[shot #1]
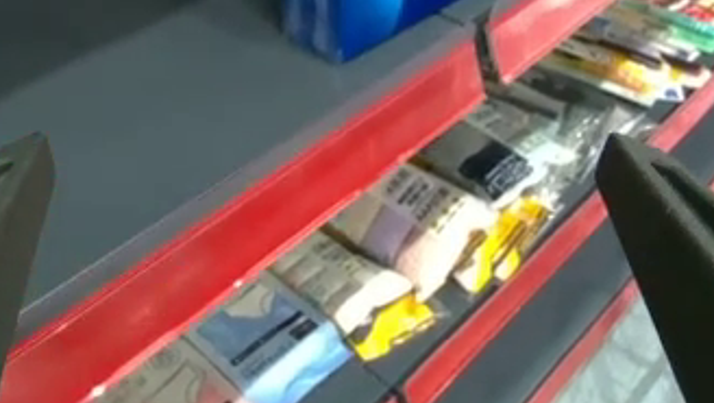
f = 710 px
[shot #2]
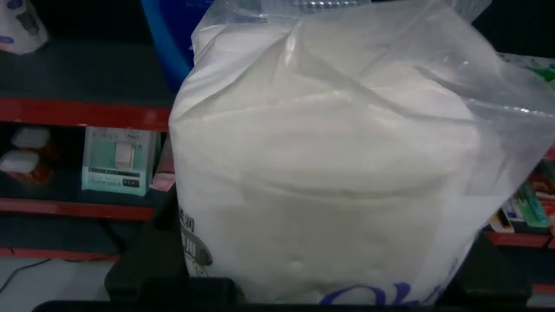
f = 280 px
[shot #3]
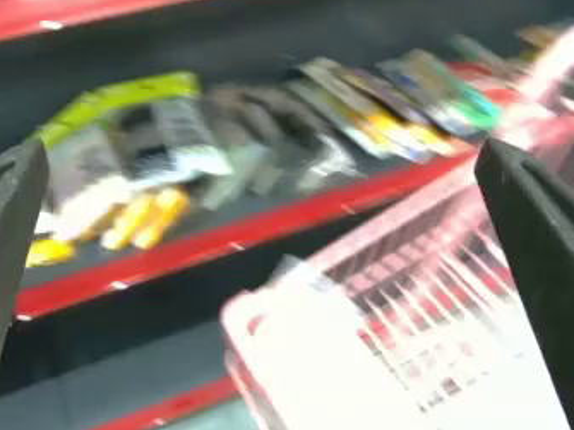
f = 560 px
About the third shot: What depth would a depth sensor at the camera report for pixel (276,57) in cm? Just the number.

106.9

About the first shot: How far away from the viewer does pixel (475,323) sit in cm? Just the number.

83.4

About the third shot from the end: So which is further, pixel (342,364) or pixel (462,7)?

pixel (342,364)

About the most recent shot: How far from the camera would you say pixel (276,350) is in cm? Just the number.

52.8

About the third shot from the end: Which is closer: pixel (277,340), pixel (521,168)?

pixel (277,340)

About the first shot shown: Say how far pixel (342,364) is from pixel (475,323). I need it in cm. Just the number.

16.8

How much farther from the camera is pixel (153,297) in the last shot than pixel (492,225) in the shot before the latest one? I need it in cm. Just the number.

39.4

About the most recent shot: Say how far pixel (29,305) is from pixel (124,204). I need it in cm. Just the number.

19.6

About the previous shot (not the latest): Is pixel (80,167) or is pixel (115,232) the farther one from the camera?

pixel (115,232)

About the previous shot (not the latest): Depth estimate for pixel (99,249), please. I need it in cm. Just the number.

109.1

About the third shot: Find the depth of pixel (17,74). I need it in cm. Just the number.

86.5

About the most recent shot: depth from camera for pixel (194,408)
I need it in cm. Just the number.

116.3

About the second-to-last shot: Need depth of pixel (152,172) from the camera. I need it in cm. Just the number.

80.7

